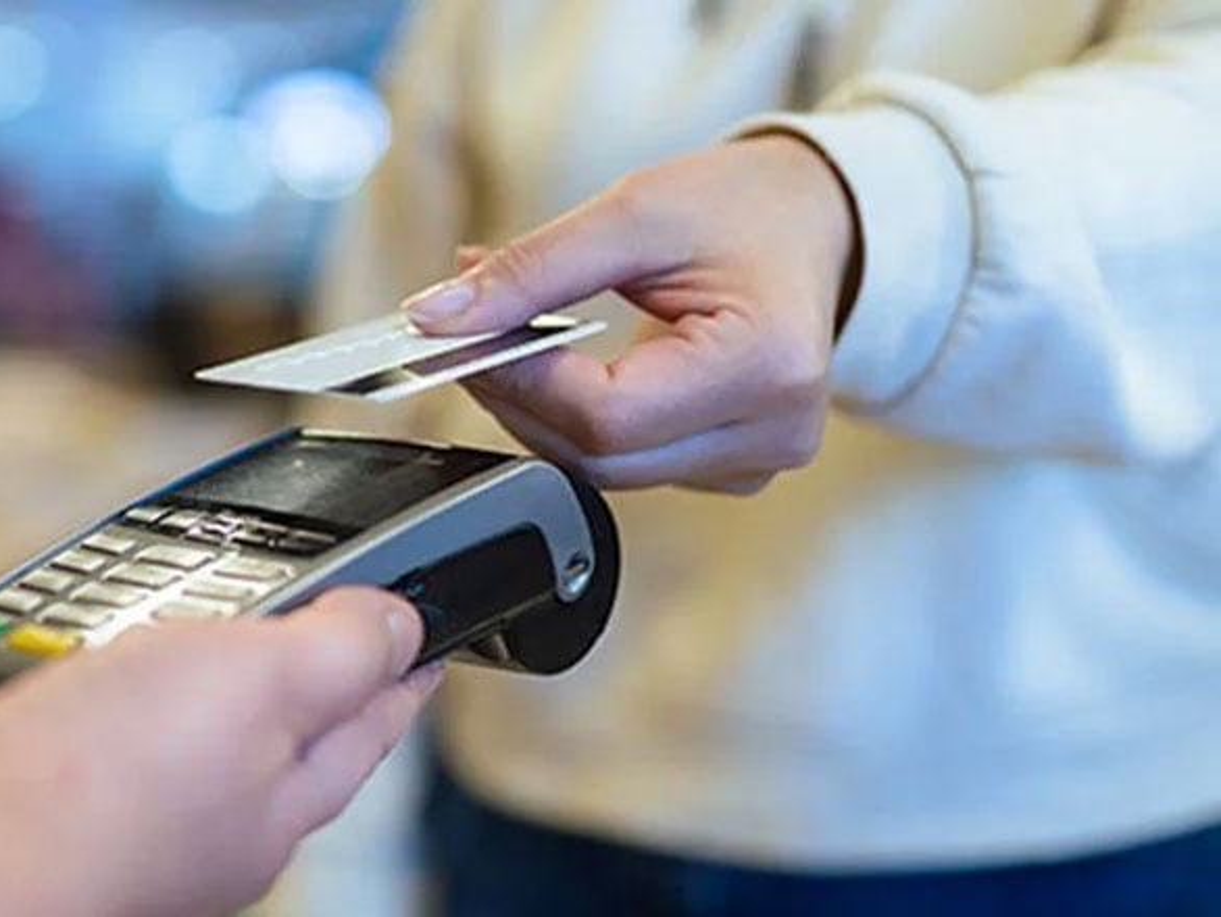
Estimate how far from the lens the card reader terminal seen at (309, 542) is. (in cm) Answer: The depth is 70.9 centimeters.
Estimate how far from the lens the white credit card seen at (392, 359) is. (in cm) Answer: The depth is 74.3 centimeters.
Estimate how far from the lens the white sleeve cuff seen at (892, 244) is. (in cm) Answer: The depth is 79.2 centimeters.
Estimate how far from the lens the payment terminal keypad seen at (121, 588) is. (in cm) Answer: The depth is 71.3 centimeters.
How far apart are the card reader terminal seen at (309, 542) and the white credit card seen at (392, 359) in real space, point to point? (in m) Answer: 0.054 meters or so.
